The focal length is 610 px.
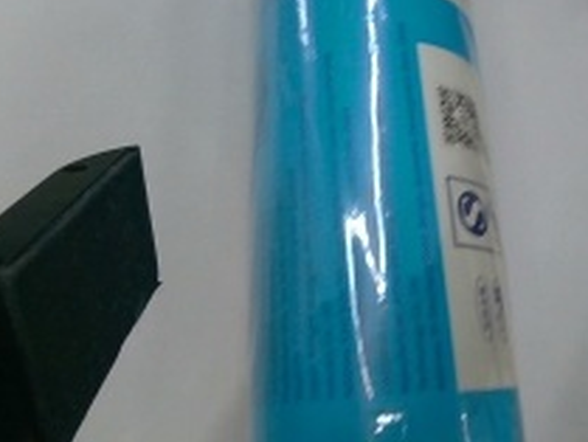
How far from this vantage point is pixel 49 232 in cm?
7.6

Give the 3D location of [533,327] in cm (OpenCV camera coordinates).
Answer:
(6.9, 3.1, 17.0)

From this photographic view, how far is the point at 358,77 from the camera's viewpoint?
13.4 cm

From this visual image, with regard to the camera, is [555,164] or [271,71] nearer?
[271,71]

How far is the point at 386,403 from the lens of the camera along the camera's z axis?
11.2 centimetres

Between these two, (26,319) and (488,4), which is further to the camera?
(488,4)

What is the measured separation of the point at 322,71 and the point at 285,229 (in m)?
0.04

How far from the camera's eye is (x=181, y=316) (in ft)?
0.57

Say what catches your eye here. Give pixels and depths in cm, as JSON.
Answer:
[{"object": "tube", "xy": [364, 209], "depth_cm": 12.4}]

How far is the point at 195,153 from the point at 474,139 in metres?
0.09

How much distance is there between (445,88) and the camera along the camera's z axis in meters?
0.14

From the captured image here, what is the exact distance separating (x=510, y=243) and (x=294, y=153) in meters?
0.08

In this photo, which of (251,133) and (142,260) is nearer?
(142,260)

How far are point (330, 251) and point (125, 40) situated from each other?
0.12 m

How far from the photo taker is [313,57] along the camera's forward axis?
140mm

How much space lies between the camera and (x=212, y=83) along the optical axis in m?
0.19

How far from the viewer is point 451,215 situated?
0.12 meters

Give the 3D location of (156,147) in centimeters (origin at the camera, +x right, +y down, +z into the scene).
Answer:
(-4.1, -2.2, 18.7)
